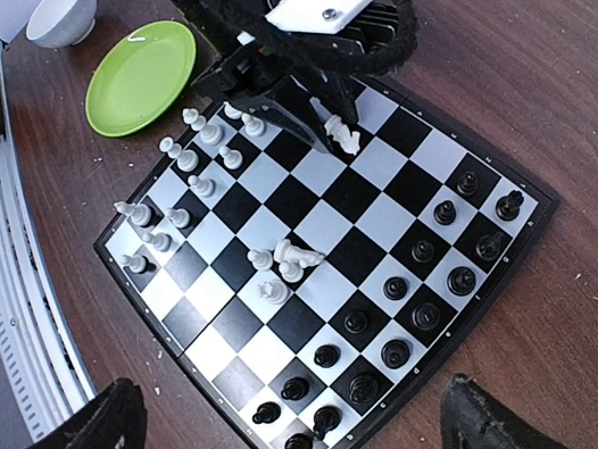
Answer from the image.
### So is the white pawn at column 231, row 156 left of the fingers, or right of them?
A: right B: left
B

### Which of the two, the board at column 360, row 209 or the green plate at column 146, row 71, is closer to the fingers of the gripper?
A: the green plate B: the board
B

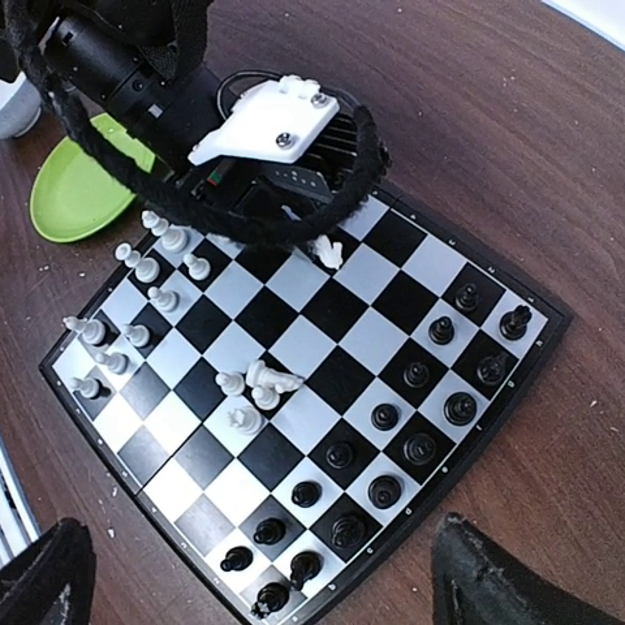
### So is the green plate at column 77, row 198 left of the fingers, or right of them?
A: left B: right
A

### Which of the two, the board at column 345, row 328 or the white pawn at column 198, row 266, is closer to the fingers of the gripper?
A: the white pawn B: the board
B

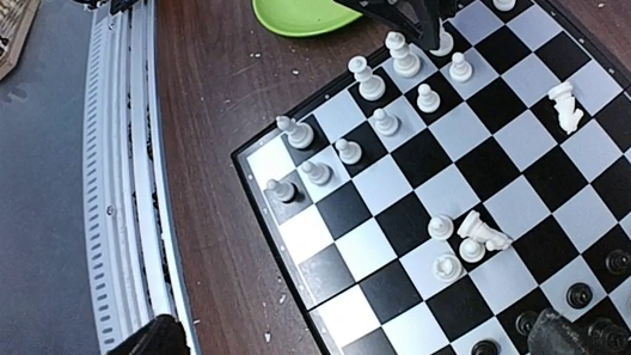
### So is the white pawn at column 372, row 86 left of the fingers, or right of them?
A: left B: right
B

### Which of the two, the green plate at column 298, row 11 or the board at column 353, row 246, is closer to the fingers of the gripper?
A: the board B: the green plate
A

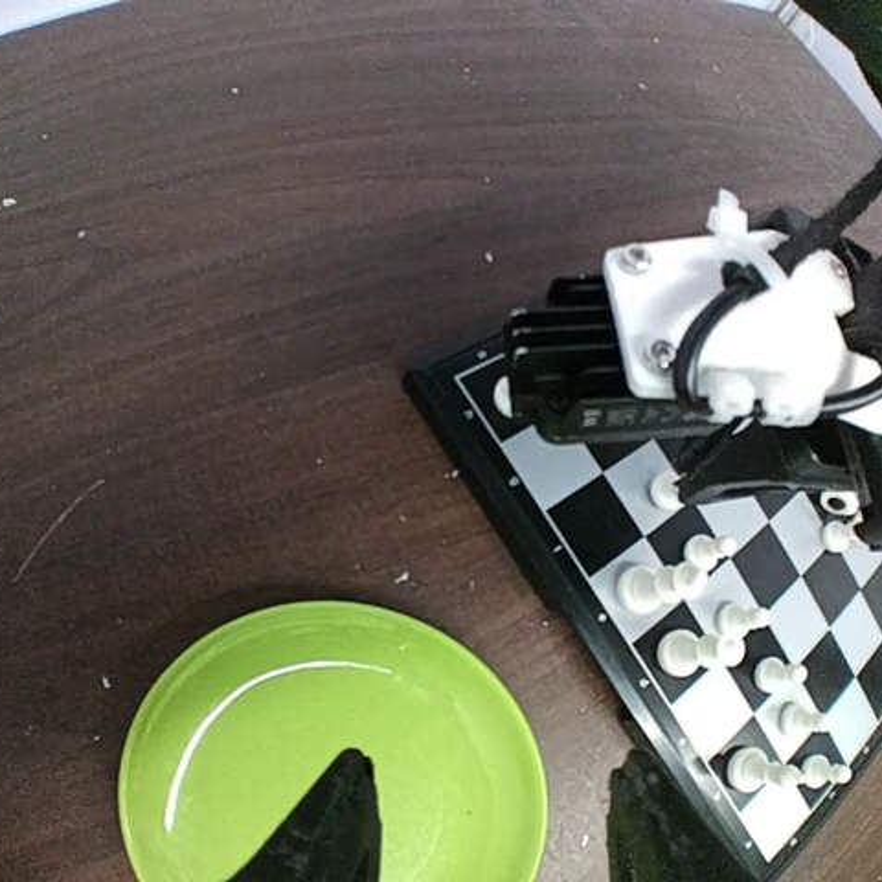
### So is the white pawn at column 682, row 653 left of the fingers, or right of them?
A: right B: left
A

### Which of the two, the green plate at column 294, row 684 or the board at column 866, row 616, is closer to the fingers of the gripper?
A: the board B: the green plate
B

